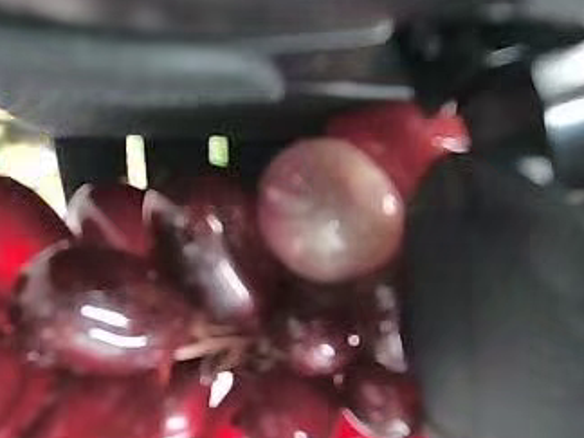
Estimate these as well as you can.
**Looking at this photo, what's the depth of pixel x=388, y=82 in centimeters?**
The depth is 6.8 centimetres.

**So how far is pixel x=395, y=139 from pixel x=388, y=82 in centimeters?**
Roughly 1.1 centimetres.

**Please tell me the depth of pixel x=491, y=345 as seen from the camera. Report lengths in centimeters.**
6.6 centimetres from the camera.

